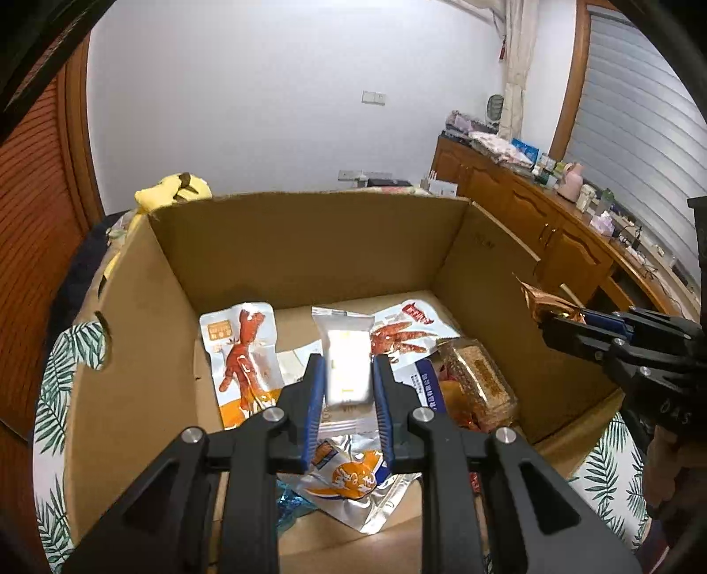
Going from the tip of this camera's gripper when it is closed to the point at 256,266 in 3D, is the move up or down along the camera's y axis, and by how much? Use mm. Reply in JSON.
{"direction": "up", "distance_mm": 59}

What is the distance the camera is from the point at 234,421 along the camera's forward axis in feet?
0.570

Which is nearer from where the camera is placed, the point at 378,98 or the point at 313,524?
the point at 313,524

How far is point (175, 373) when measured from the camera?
0.543 feet

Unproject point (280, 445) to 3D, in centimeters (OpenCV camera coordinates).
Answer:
(-2.1, 4.5, 7.0)

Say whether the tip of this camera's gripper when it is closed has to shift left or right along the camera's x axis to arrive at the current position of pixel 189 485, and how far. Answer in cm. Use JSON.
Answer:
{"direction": "left", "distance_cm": 4.1}

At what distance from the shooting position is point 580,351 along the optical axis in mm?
102

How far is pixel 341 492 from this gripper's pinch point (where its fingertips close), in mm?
95

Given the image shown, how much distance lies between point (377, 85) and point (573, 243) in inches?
60.78

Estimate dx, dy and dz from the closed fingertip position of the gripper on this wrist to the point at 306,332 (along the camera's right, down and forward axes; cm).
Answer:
(-4.3, 0.3, 12.9)

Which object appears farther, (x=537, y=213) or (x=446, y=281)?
(x=537, y=213)

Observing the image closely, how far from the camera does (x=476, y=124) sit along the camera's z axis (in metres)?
1.517

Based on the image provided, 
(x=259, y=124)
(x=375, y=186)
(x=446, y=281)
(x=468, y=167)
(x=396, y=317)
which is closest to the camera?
(x=396, y=317)

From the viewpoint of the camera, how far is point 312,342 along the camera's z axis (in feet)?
0.796

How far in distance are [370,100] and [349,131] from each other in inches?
11.03

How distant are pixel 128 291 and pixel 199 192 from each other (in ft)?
2.627

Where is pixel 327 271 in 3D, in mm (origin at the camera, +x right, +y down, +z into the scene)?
(-24, -21, 262)

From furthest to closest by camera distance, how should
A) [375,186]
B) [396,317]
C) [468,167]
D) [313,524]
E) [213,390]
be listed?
1. [375,186]
2. [468,167]
3. [396,317]
4. [213,390]
5. [313,524]

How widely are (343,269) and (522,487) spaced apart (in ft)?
0.788

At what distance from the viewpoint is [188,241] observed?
0.191 meters

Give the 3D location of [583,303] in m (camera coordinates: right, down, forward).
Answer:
(1.128, 0.048, 0.960)

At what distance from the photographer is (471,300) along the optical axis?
27.1 cm

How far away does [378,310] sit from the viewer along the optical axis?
0.964 ft

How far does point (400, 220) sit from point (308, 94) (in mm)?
1668

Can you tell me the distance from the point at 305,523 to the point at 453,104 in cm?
236.3

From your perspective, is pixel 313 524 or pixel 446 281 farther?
pixel 446 281

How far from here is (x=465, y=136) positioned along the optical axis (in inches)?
61.01
